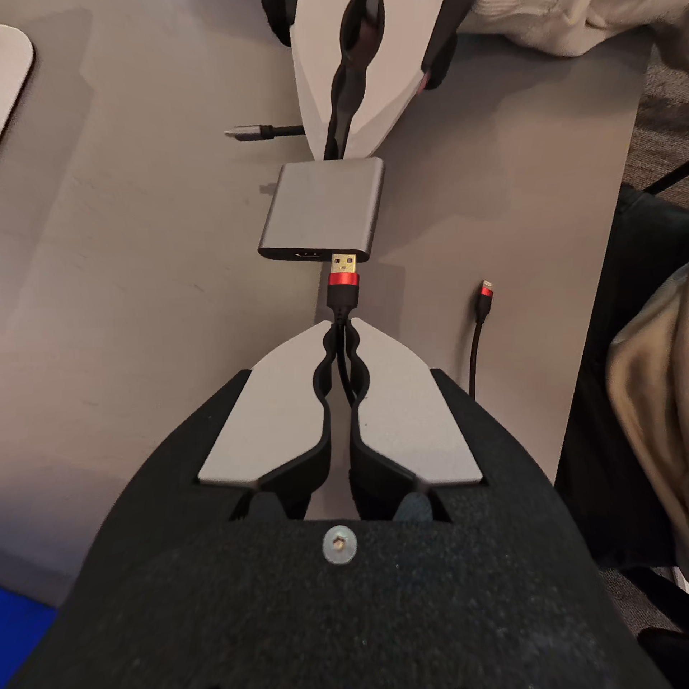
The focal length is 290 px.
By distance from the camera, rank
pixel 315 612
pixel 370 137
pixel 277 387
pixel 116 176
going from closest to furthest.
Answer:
pixel 315 612
pixel 277 387
pixel 370 137
pixel 116 176

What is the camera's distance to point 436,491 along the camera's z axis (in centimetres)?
6.1

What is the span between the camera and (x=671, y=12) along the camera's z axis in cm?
18.5

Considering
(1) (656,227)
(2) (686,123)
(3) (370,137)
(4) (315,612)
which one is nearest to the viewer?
(4) (315,612)

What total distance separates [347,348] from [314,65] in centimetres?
13.3

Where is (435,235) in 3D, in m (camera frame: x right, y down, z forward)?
(0.068, -0.081, 0.215)

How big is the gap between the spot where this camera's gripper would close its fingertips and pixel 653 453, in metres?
0.390

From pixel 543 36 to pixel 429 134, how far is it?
0.093 meters

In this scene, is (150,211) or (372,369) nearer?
(372,369)

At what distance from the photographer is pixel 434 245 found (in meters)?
0.215

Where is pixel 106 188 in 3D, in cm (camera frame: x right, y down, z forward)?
(-19.1, -12.5, 23.2)

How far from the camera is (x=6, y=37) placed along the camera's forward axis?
0.247 m

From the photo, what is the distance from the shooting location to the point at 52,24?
252 mm

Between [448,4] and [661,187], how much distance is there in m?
0.943

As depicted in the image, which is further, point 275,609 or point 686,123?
point 686,123

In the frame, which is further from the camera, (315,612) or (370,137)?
(370,137)

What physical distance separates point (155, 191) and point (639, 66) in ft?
1.272

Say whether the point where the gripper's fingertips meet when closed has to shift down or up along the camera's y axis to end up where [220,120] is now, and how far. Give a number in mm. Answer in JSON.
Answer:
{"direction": "up", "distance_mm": 171}

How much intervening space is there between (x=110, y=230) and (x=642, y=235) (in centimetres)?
56.5

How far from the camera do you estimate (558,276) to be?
0.682 feet

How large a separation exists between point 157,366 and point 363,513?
18.2cm

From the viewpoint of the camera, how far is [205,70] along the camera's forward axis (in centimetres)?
24.0

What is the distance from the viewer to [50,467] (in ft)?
0.687

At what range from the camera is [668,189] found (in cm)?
93.9

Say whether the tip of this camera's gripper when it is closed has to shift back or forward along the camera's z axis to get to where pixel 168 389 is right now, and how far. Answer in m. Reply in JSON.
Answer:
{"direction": "forward", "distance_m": 0.069}

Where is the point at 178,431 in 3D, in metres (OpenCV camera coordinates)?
(-0.042, 0.022, 0.074)

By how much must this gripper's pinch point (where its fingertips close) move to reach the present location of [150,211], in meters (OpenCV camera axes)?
(-0.152, -0.095, 0.085)
